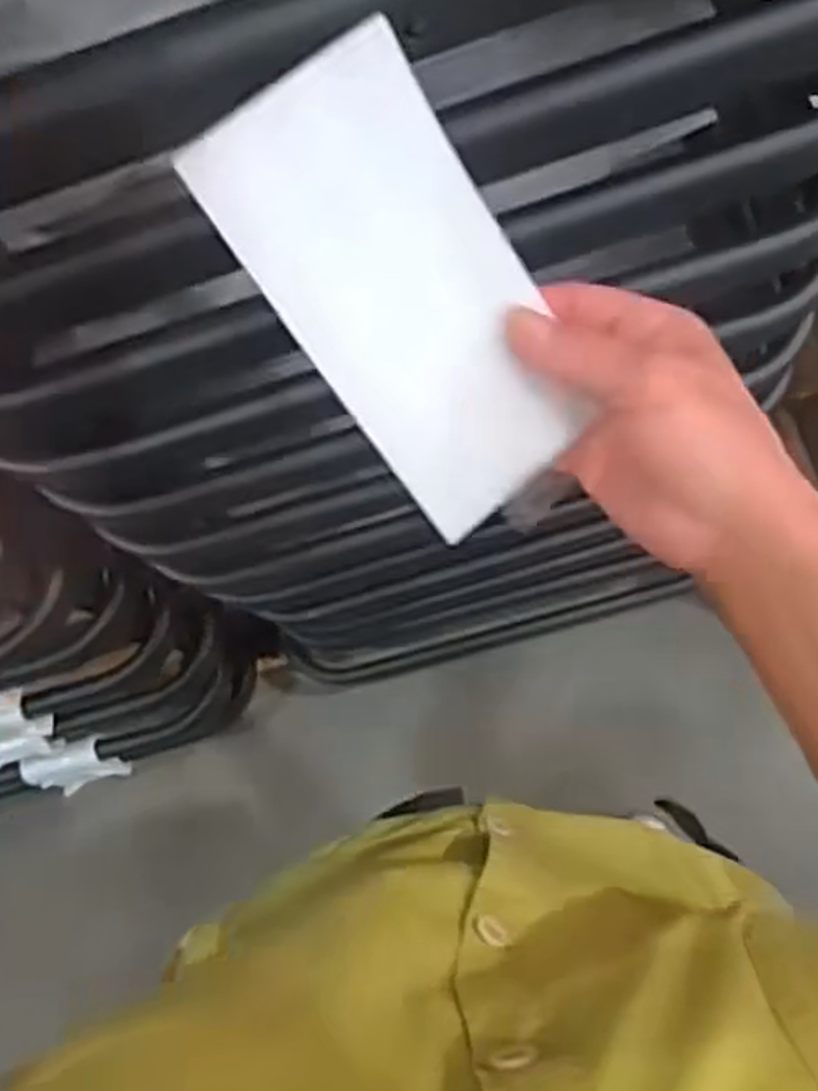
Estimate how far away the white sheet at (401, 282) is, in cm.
31.8
